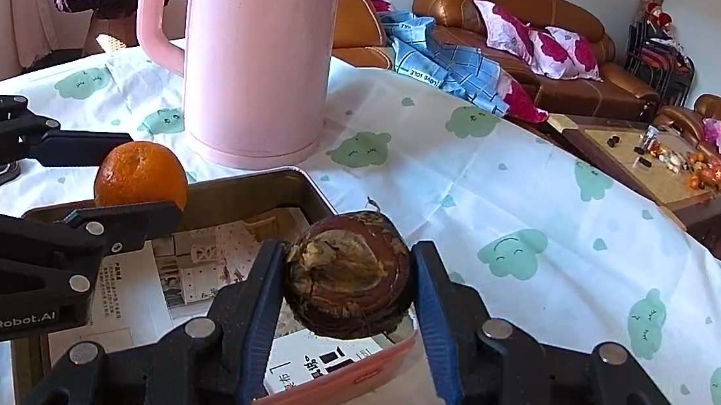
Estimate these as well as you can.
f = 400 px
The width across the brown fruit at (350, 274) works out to 35 mm.
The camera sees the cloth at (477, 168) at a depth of 352 mm.
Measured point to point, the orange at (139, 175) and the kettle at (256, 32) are 167 mm apart.
